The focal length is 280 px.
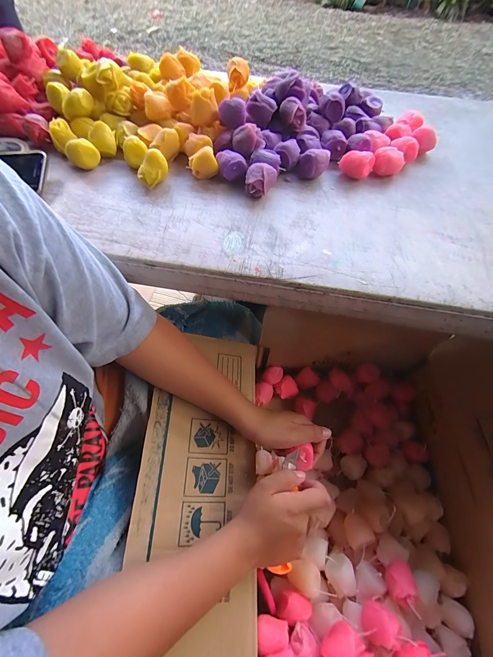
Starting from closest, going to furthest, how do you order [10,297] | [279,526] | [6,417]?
[10,297] < [6,417] < [279,526]

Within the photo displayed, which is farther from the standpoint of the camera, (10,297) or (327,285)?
(327,285)

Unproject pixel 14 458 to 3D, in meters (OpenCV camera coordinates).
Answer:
(-0.189, 0.106, 0.232)

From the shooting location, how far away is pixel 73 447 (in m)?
0.286

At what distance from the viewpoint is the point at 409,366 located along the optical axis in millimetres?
514

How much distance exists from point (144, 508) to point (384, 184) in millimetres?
551

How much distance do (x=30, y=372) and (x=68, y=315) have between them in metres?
0.059

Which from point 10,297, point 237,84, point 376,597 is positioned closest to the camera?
point 10,297

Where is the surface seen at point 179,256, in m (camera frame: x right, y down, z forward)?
(-0.079, -0.085, 0.336)

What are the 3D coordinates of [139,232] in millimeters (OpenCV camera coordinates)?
(-133, -119, 352)

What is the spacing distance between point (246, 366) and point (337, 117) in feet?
1.391

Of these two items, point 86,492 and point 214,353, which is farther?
point 214,353

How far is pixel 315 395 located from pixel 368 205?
1.105ft

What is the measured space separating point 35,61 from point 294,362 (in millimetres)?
659

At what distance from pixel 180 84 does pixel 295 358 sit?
0.471 metres

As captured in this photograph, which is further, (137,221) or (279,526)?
(137,221)

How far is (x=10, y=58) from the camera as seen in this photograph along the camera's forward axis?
45.0 cm

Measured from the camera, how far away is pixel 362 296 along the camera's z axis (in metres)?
0.318

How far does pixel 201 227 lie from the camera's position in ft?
1.178

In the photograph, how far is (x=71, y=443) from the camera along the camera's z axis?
0.280 m

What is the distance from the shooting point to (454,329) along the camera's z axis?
33.0 cm

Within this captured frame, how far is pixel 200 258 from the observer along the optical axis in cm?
33.4

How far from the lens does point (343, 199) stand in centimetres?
39.7
